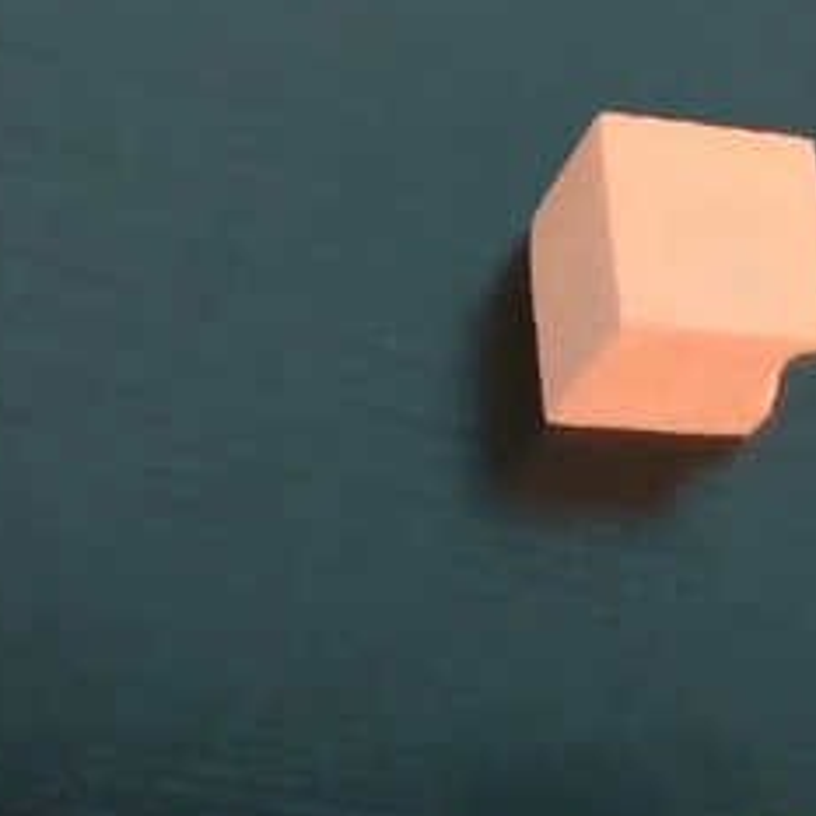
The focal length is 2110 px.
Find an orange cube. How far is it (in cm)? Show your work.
Position in the image: (681, 253)
Edge pixels: (684, 124), (684, 432)
Span in pixels = 432 - 124 = 308 px
Real span ≈ 5.1 cm
Distance from the camera = focal length * real span / span in pixels = 2110 * 5.1 / 308 = 34.9 cm
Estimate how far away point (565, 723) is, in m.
0.33
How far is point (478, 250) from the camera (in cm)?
35.6
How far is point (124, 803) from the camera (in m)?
0.30
